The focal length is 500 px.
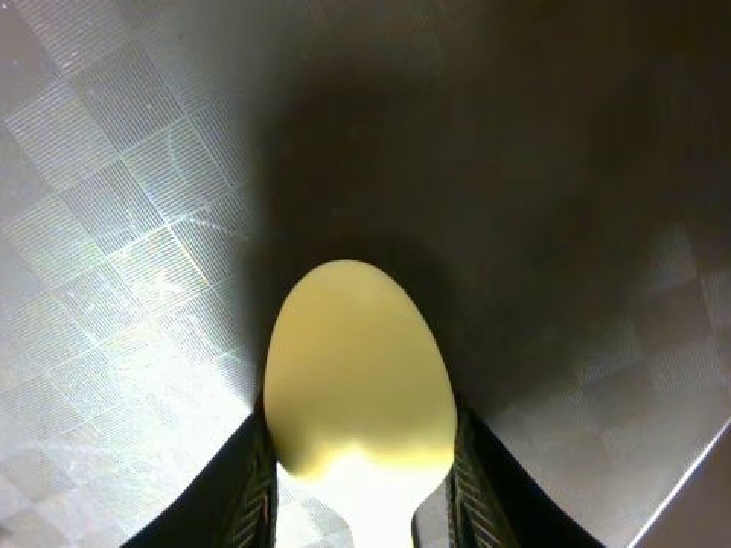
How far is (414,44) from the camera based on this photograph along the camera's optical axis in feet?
0.230

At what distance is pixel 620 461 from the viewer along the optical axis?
103 millimetres

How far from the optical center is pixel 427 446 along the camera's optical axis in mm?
83

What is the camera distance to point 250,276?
0.083 metres

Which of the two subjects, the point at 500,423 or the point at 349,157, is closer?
the point at 349,157

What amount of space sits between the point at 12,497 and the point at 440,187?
10.7 cm

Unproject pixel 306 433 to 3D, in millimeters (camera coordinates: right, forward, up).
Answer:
(-10, 83, -27)

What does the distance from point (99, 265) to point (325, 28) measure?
0.172ft

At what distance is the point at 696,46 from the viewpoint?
0.072 meters

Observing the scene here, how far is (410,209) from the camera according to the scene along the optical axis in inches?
3.13

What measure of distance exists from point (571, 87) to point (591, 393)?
57mm

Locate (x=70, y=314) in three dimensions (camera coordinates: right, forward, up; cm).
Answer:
(-5.1, 8.4, -0.7)

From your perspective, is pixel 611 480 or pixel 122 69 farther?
pixel 611 480

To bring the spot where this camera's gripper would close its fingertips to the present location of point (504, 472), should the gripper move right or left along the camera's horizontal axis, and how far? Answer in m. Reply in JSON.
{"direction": "right", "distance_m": 0.022}

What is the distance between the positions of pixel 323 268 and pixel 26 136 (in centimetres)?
4.9

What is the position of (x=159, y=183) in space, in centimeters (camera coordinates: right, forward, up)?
(-3.2, 7.6, 1.4)

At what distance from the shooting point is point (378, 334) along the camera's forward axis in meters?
0.080

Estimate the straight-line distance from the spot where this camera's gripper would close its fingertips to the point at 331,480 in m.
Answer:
0.010

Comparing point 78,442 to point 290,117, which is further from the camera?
point 78,442

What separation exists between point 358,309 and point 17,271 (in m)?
0.058

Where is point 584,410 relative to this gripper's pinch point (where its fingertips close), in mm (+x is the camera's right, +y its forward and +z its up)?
(46, 2, 8)

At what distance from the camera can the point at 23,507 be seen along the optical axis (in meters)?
0.101

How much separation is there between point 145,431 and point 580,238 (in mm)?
88

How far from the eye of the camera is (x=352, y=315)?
3.15 inches
